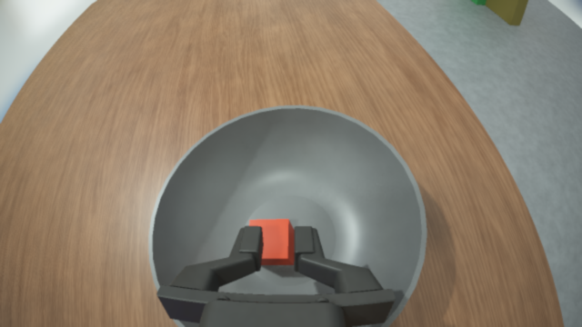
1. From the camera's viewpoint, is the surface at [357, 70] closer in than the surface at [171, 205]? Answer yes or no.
No
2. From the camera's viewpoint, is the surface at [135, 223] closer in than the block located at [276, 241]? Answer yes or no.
No
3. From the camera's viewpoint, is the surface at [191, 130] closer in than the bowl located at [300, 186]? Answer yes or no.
No
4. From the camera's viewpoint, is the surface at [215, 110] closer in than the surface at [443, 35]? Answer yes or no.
Yes
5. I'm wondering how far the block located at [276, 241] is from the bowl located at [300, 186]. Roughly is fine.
The 3D distance between the bowl located at [300, 186] and the block located at [276, 241] comes to 0.05 meters.
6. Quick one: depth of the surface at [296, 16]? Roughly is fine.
From the viewpoint of this photo, the surface at [296, 16] is 0.34 meters away.
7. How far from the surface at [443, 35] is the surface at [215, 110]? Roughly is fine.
The estimated distance from the surface at [443, 35] to the surface at [215, 110] is 2.07 meters.
